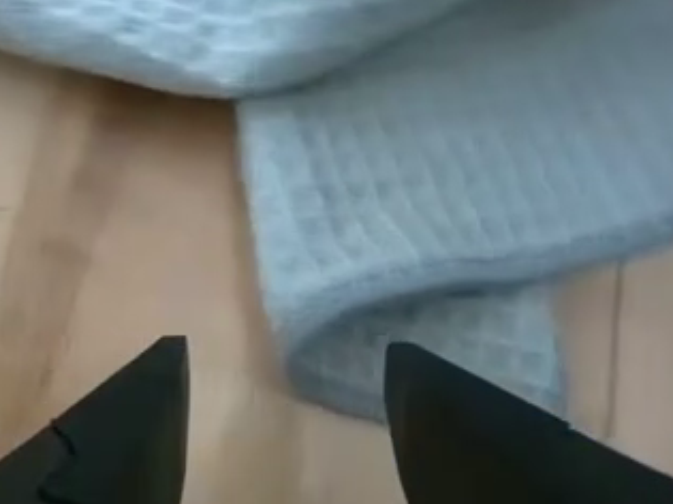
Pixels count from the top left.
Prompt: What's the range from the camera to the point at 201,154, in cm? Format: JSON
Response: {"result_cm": 14.9}

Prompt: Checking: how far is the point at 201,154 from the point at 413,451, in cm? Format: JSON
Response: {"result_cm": 8.2}

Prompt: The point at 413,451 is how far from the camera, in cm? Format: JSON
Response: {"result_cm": 9.7}

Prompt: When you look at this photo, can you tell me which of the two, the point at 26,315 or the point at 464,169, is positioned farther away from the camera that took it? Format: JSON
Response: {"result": "point at 464,169"}

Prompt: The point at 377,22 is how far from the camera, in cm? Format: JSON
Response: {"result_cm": 14.6}

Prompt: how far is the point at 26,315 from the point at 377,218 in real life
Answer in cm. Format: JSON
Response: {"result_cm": 7.4}

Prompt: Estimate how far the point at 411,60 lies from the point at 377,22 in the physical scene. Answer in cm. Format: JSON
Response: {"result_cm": 1.9}

